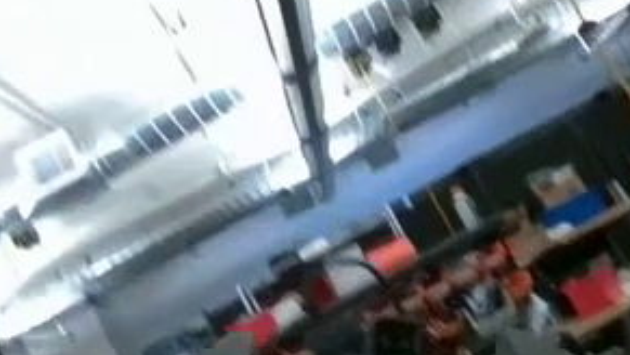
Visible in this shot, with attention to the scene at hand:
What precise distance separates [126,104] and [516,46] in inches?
117.45

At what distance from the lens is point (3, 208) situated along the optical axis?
434.4cm

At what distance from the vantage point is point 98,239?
16.396ft

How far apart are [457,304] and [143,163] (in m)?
2.895

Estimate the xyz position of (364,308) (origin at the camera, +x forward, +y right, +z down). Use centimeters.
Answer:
(235.9, 16.8, 44.8)

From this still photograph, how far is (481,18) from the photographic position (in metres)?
5.190

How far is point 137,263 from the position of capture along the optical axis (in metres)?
5.087

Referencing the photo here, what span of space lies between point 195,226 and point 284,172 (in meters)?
0.764

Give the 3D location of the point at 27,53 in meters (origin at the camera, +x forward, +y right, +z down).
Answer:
(3.559, -1.450, -0.620)

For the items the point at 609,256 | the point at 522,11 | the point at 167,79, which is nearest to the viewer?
the point at 167,79

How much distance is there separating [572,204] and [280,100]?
7.181ft

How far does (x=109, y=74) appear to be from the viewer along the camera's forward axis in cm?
395.5

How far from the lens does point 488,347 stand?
2.287 metres

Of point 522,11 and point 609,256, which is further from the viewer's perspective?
point 522,11

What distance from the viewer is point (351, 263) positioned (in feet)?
8.068

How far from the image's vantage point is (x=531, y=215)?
5.138 metres

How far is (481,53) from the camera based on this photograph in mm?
5276

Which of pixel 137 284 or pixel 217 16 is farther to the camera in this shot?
pixel 137 284

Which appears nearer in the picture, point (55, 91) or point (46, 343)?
point (55, 91)

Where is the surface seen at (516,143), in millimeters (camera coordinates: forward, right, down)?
(5344, 1518, -245)

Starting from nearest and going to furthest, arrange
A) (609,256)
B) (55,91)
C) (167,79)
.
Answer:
(55,91)
(167,79)
(609,256)

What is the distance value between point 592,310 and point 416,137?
3.140m

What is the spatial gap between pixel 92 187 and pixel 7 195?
53.1cm
